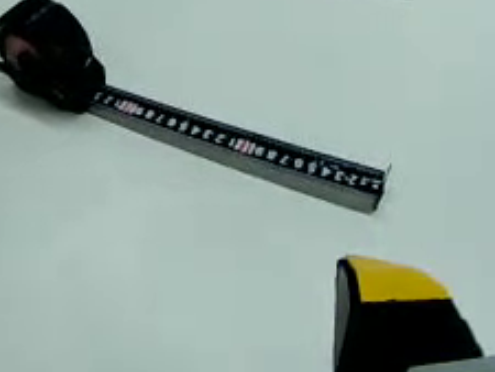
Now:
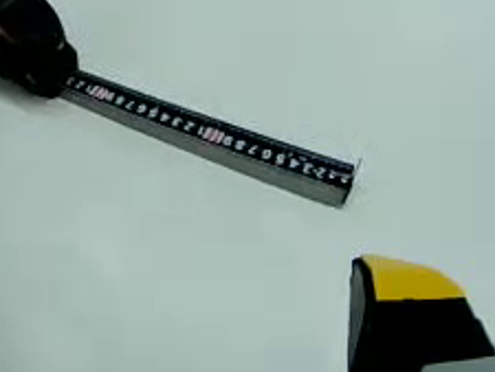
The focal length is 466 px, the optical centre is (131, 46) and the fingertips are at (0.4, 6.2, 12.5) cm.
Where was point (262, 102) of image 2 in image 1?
[289, 110]
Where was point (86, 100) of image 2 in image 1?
[115, 114]
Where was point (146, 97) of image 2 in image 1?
[176, 111]
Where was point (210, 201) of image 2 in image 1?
[238, 210]
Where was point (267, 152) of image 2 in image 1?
[298, 162]
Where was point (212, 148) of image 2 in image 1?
[243, 159]
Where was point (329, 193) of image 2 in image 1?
[361, 200]
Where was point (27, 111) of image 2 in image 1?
[54, 125]
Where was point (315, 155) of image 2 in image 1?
[347, 163]
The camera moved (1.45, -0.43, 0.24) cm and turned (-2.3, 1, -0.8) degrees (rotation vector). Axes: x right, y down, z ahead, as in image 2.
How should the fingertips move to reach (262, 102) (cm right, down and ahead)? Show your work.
Match in image 1: (289, 110)
Lens distortion: too large to triangulate
Estimated depth ≈ 35.2 cm
Right of the camera ≈ 10.3 cm
Down from the camera ≈ 4.3 cm
From the fingertips = (right, down, depth) − fingertips = (10.3, 4.3, 35.2) − (0.4, 6.2, 12.5) = (9.9, -1.9, 22.7) cm
Would the fingertips close on that exact spot? no
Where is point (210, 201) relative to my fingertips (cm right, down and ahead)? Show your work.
Match in image 1: (238, 210)
Lens distortion: too large to triangulate
Estimated depth ≈ 29.1 cm
Right of the camera ≈ 5.2 cm
Down from the camera ≈ 10.1 cm
From the fingertips = (right, down, depth) − fingertips = (5.2, 10.1, 29.1) − (0.4, 6.2, 12.5) = (4.8, 3.9, 16.6) cm
Would the fingertips close on that exact spot? no
